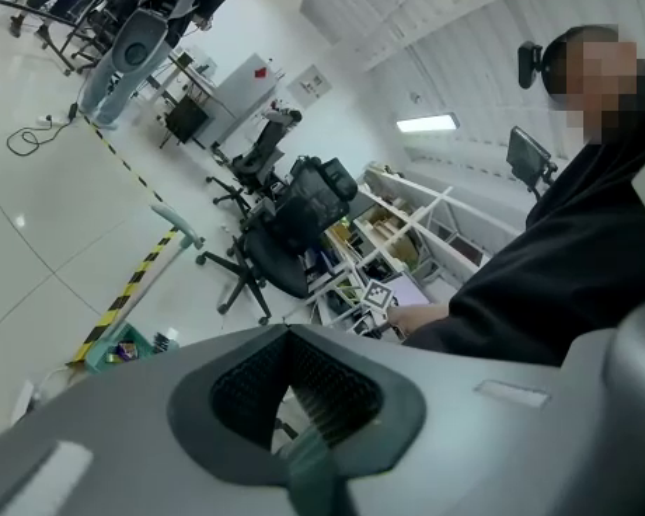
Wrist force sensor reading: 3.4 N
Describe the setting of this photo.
It is an indoor workspace with office chairs, shelving and a pale tiled floor.
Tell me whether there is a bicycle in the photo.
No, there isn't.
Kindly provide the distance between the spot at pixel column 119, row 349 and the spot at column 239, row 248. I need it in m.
about 1.21m
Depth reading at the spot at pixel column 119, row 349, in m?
about 0.54m
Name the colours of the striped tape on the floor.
Yellow and black.
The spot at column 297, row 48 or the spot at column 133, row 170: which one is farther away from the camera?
the spot at column 297, row 48
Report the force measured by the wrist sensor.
3.4 N
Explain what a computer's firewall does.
A firewall monitors network traffic and blocks connections that its rules don't allow.
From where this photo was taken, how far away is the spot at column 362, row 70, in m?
about 2.85m
